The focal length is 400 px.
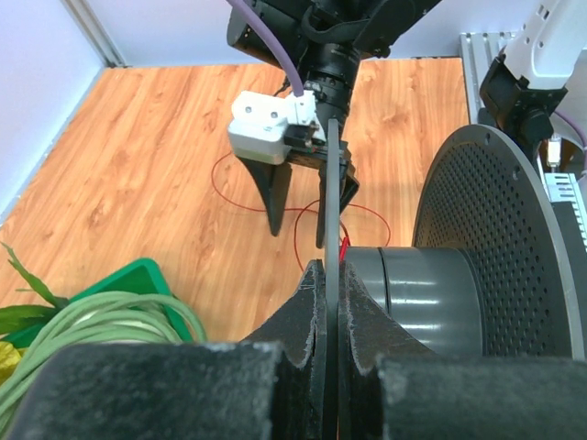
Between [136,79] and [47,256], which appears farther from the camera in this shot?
[136,79]

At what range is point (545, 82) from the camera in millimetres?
395

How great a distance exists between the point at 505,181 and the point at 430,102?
54.6 centimetres

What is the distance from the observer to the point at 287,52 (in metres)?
0.329

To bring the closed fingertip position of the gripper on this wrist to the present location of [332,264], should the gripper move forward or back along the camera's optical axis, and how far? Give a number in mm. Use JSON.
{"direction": "back", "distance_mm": 33}

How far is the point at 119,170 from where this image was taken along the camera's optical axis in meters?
0.674

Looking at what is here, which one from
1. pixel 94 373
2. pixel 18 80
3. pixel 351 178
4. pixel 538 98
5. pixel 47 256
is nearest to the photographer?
pixel 94 373

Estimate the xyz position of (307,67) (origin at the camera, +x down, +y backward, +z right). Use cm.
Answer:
(-13.5, -35.1, 1.3)

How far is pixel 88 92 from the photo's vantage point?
2.731 ft

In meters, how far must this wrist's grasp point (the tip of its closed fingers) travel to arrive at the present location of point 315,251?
0.369

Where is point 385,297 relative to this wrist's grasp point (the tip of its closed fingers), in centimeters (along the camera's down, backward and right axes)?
(1.3, -1.1, 2.3)

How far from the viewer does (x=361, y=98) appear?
2.184ft

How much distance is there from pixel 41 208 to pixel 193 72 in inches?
14.18

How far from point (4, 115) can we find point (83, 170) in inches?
5.83

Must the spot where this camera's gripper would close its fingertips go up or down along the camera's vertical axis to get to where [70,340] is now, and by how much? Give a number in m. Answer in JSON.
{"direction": "down", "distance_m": 0.096}

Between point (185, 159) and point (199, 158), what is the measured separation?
23mm

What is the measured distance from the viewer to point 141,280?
0.489 metres

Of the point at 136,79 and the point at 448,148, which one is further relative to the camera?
the point at 136,79

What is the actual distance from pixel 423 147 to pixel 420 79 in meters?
0.161

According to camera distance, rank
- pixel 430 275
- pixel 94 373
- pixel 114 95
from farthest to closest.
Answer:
pixel 114 95, pixel 430 275, pixel 94 373

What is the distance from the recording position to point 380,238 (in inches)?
20.03

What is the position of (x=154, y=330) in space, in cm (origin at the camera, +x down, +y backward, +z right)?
(11.1, -41.4, -13.9)

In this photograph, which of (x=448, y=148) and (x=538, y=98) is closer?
(x=448, y=148)

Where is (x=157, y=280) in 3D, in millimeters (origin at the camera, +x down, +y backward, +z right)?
(69, -463, -151)

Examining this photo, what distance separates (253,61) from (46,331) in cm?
59.9

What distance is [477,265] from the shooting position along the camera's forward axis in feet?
0.519

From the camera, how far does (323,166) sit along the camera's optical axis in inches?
13.65
